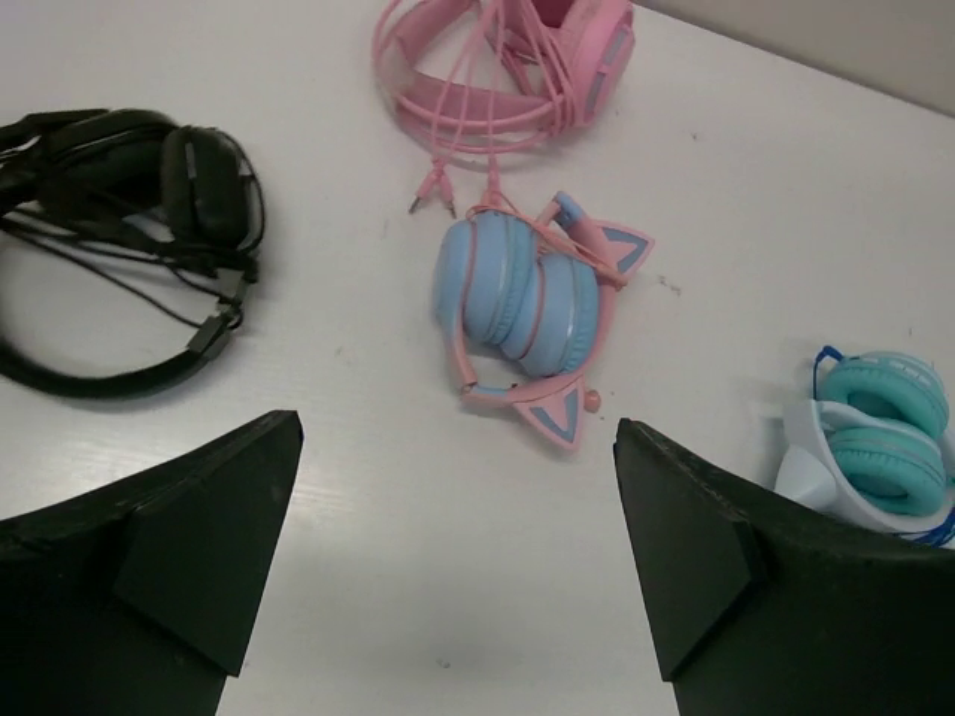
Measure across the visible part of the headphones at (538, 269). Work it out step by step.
Actual size ≈ 16.2 cm
Endpoints: (493, 406), (564, 194)
Apparent size = sqrt((564 - 493)^2 + (406 - 194)^2) = 224 px
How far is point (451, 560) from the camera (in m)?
0.38
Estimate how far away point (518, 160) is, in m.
0.49
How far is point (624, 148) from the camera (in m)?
0.53
